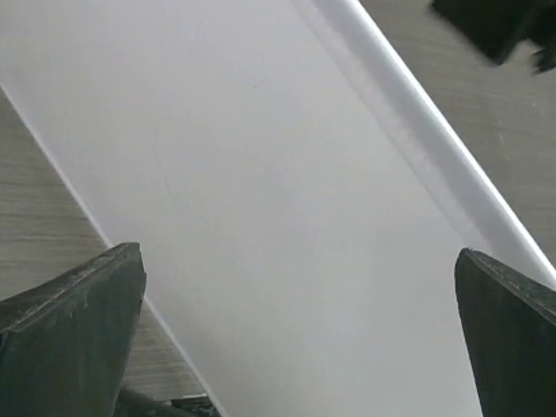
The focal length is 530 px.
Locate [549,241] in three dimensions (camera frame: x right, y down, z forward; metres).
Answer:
(0.323, 0.039, 0.620)

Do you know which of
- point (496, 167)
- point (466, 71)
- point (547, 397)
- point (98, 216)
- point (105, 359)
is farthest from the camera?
point (466, 71)

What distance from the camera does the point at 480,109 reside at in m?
0.655

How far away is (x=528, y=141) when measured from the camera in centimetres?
67.2

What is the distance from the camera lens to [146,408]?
261 millimetres

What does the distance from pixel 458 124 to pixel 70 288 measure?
58.8cm

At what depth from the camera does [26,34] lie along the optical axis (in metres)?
0.340

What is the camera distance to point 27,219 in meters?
0.392

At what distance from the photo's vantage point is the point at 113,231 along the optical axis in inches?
15.27

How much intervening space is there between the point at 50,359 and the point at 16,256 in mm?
316

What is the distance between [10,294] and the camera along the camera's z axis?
0.370 metres

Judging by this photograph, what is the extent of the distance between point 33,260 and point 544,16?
392 mm

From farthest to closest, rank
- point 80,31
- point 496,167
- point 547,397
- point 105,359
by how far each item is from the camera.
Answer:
point 496,167, point 80,31, point 105,359, point 547,397

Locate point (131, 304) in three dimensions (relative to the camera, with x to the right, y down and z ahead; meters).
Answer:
(-0.038, 0.025, 0.142)

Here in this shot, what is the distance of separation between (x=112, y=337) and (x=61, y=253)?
0.289 metres

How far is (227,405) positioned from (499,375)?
11.78 inches

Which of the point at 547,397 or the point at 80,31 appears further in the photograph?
the point at 80,31

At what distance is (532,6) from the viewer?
13.66 inches

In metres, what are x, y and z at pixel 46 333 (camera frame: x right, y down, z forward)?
(-0.040, 0.022, 0.096)

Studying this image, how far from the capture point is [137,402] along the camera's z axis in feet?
0.860

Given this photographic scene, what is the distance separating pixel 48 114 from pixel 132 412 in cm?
22.2

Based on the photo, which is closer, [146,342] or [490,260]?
[490,260]

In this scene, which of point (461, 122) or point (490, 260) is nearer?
point (490, 260)
